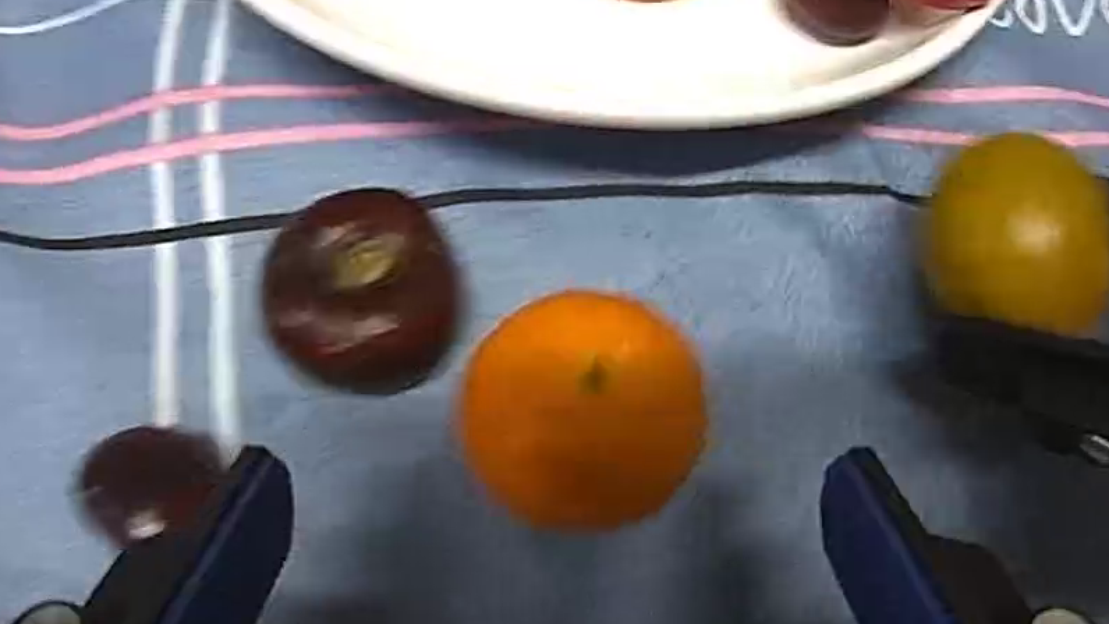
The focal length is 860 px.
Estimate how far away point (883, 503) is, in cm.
9.7
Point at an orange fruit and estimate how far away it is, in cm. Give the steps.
Position in the image: (580, 400)
Endpoints: (459, 410), (705, 410)
Span in pixels = 705 − 459 = 246 px
Actual span ≈ 4.3 cm
Distance = focal length × actual span ÷ span in pixels = 860 × 4.3 ÷ 246 = 15.0 cm
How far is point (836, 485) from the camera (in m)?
0.110
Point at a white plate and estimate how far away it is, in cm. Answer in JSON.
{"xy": [518, 35], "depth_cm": 20.2}
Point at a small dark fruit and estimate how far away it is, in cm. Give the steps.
Position in the image: (355, 286)
Endpoints: (262, 291), (459, 291)
Span in pixels = 459 − 262 = 197 px
Actual span ≈ 3.9 cm
Distance = focal length × actual span ÷ span in pixels = 860 × 3.9 ÷ 197 = 17.0 cm
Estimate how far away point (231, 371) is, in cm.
16.9
